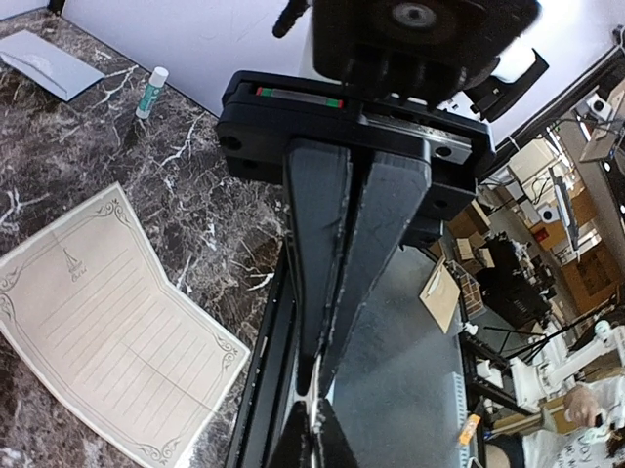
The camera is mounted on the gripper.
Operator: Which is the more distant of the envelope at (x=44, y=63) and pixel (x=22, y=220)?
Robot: The envelope at (x=44, y=63)
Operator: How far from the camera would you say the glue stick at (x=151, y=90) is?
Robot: About 44.2 centimeters
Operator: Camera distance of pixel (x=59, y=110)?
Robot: About 37.5 centimeters
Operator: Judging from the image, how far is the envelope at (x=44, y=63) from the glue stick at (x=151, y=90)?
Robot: About 21.5 centimeters
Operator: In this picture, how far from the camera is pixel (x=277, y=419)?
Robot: About 34.8 centimeters
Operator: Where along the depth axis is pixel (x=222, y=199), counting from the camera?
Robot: About 49.8 centimeters
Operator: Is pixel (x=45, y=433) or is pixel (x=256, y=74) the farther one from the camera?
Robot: Pixel (x=45, y=433)
